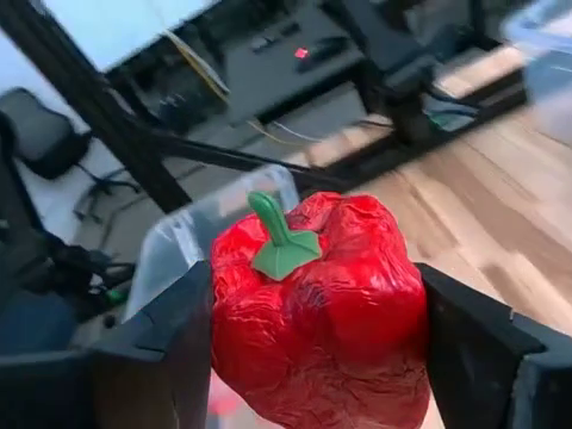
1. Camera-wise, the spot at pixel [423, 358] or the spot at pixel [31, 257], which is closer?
spot at pixel [423, 358]
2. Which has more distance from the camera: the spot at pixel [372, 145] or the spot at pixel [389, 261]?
spot at pixel [372, 145]
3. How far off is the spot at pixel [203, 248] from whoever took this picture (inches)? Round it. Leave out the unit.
19
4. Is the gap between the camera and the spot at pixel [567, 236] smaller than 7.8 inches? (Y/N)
N
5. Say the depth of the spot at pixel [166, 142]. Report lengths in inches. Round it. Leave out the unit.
20
